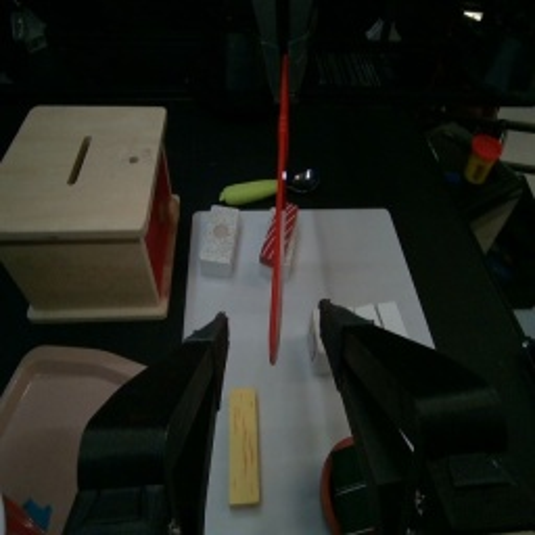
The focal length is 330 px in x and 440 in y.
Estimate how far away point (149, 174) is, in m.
0.31
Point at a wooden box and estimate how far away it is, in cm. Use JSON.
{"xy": [90, 210], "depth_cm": 28.7}
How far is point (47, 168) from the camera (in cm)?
31.0
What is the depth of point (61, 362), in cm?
31.5
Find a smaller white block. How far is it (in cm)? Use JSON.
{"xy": [220, 239], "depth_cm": 38.8}
